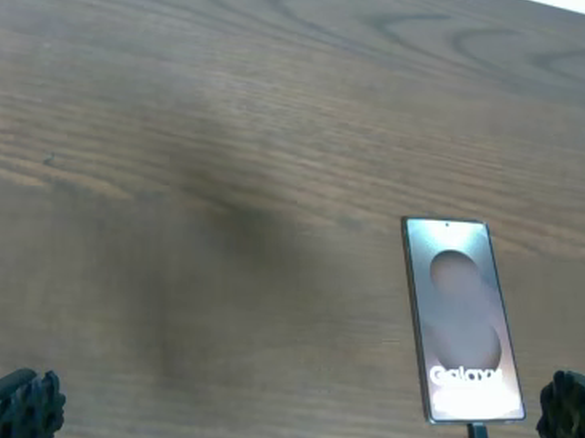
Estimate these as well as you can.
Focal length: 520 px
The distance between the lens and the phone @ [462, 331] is 40.0 cm.
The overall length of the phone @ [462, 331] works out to 16.0 cm.
